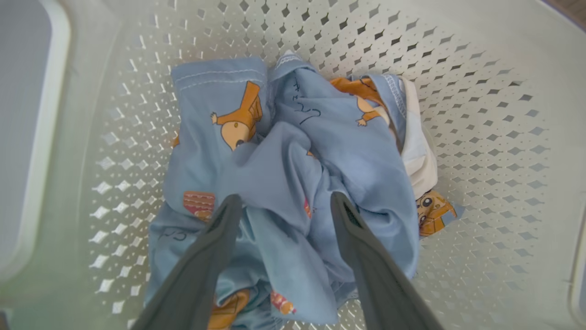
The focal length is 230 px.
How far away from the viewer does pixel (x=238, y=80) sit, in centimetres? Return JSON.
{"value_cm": 14.0}
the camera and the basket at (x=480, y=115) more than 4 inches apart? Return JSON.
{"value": true}
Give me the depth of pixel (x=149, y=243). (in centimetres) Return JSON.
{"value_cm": 12.8}
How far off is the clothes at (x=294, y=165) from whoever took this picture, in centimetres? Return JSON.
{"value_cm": 11.7}
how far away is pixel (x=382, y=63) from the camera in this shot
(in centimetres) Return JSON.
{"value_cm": 15.1}
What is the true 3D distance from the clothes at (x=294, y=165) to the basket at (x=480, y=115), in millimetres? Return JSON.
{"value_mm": 150}
